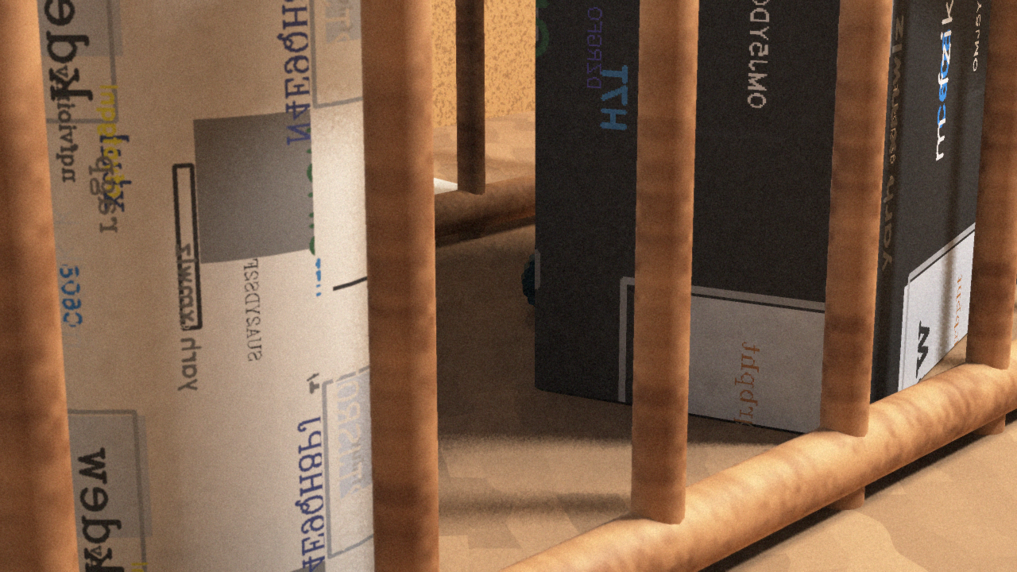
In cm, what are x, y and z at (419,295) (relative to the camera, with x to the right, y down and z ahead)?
(-0.9, 0.1, 17.3)

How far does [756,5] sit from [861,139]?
4.2cm

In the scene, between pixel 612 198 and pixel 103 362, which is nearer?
pixel 103 362

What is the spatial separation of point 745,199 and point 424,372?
0.114 metres

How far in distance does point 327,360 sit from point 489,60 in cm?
42.5

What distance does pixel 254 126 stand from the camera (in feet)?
0.605

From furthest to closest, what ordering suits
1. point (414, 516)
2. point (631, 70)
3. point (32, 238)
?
1. point (631, 70)
2. point (414, 516)
3. point (32, 238)

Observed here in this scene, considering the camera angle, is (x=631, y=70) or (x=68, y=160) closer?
(x=68, y=160)

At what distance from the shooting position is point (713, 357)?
28.5cm

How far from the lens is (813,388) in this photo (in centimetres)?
27.7

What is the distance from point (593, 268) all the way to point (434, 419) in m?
0.118

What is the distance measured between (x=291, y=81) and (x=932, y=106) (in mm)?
145

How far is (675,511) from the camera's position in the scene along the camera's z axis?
21.4 centimetres

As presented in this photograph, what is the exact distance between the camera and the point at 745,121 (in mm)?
272

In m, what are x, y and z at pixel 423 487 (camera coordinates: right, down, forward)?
(-0.009, 0.022, 0.178)

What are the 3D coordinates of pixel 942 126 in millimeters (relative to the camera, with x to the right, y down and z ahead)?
(79, -29, 299)

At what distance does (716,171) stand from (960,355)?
0.080 meters

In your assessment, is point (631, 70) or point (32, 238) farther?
point (631, 70)

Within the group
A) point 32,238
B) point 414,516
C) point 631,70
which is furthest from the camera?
point 631,70

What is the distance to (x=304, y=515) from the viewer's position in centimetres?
19.9

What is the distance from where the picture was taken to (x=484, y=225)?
1.394 ft

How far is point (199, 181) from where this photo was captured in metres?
0.183

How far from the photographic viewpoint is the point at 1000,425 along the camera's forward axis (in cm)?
28.1
